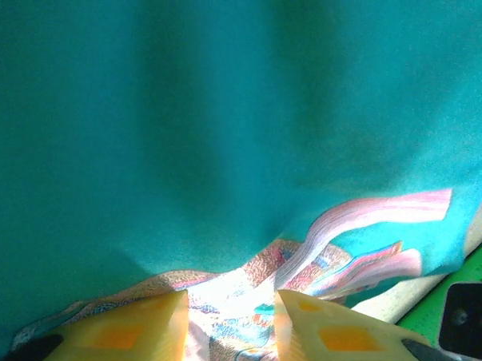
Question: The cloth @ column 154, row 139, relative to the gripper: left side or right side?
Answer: Left

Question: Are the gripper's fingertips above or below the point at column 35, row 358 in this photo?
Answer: Above

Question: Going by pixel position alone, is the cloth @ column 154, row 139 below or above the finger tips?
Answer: Above

